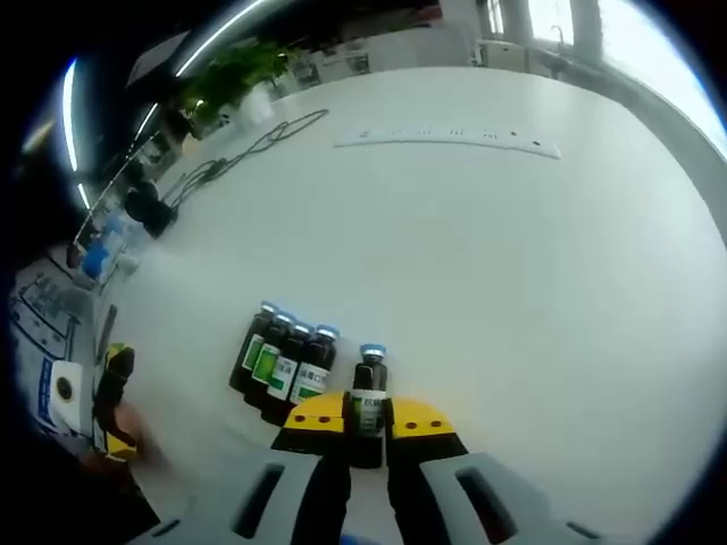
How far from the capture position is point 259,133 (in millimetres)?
484

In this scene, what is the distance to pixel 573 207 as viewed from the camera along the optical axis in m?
0.153

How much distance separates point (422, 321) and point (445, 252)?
0.175 ft

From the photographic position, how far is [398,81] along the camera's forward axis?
1.479 feet

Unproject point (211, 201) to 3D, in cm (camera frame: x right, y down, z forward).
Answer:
(-29.2, -13.7, 33.7)

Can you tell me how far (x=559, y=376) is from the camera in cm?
10.0

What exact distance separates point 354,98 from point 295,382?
1.818 ft

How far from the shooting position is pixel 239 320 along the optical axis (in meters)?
0.180

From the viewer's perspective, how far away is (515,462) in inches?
3.30

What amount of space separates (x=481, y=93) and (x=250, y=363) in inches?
20.53

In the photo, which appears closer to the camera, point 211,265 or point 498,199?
point 498,199

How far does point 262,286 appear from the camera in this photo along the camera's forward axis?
7.55 inches

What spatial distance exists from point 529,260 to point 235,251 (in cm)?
27.6

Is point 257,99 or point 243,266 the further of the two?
point 257,99

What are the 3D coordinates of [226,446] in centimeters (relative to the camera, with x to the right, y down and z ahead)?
(-11.5, 12.9, 12.3)

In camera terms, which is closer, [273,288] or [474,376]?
[474,376]

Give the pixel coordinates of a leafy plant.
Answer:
[232,73]

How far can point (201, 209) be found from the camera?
13.29 inches
